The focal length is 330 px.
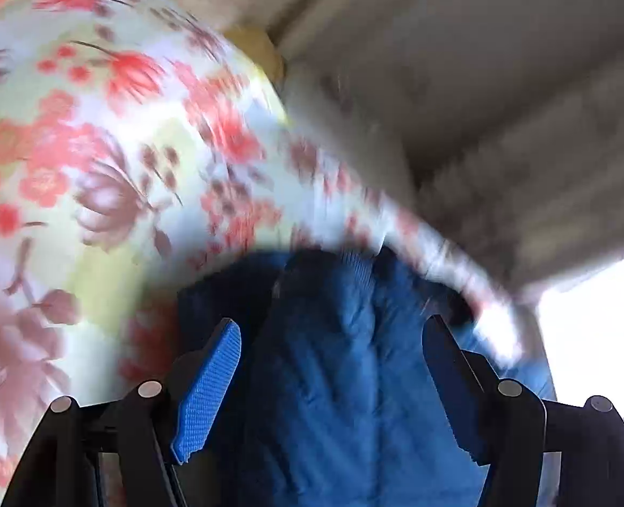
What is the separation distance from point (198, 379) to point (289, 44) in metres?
1.083

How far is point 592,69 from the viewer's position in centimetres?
80.0

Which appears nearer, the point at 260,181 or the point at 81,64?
the point at 81,64

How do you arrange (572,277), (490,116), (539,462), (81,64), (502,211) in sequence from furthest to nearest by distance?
(490,116) > (502,211) > (572,277) > (81,64) > (539,462)

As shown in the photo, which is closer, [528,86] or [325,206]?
[325,206]

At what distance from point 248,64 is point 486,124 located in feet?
3.694

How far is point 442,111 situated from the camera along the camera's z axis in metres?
1.110

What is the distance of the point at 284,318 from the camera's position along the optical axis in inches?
8.05

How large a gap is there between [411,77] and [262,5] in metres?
0.566

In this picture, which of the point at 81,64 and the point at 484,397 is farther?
the point at 81,64

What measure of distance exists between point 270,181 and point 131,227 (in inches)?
6.97

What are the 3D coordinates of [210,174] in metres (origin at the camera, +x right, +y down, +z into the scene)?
(-0.091, -0.069, 0.280)

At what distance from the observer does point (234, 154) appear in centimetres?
31.5

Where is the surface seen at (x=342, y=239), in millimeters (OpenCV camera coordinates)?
(34, -15, 374)

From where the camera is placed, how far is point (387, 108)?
111.8 cm

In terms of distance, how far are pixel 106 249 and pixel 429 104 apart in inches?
47.81

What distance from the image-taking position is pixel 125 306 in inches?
6.71

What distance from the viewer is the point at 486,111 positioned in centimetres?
108.1

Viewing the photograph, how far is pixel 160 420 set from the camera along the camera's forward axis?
68 mm

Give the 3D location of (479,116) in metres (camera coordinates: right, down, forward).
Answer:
(0.650, -0.535, 1.102)

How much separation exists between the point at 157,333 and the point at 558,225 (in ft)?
3.192

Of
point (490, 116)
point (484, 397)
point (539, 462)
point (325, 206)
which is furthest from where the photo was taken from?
point (490, 116)

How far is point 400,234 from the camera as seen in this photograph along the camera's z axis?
0.480 meters
